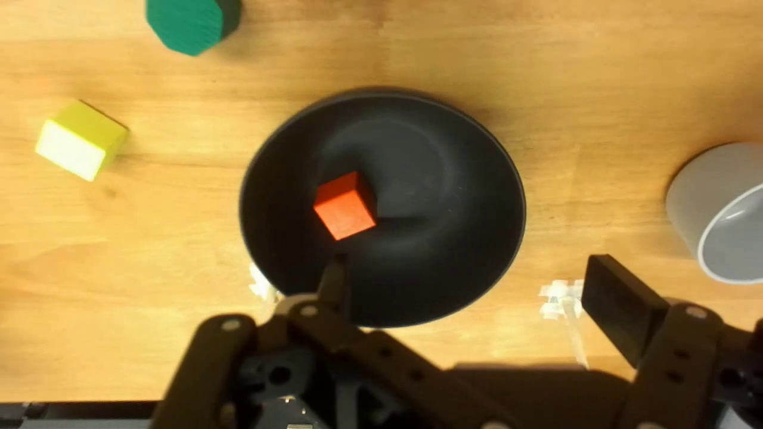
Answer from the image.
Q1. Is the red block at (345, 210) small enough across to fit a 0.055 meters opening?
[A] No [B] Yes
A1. [B]

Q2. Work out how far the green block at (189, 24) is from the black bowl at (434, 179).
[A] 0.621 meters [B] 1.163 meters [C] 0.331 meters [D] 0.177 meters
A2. [D]

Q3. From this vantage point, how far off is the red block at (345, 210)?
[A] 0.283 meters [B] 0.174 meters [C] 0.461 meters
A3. [A]

